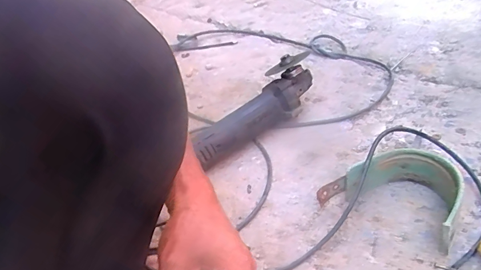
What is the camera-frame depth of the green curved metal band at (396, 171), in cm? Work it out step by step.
Opposite edges: (317, 190), (451, 242)
Physical size parallel to the image plane ≈ 20.8 cm
Size in the image = sqrt((451 - 317)^2 + (242 - 190)^2) = 144 px
Focal length ≈ 380 px
Distance from the camera = focal length * physical size / size in the image = 380 * 20.8 / 144 = 54.9 cm
